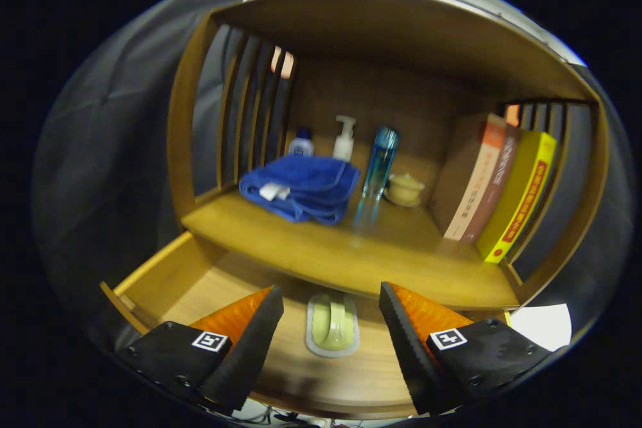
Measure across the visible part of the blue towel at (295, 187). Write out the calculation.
Actual size ≈ 19.5 cm
Edges: (239, 183), (351, 192)
Size in the image = √((351 - 239)² + (192 - 183)²) = 112 px
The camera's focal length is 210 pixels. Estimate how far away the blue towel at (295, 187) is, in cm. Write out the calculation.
Distance = focal length · actual size / size in the image = 210 · 19.5 / 112 = 36.6 cm
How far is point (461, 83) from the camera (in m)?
0.35
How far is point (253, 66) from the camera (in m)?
0.29
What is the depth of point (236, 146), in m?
0.36
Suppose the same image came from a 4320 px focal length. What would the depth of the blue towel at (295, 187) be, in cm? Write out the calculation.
Distance = focal length · actual size / size in the image = 4320 · 19.5 / 112 = 752.1 cm
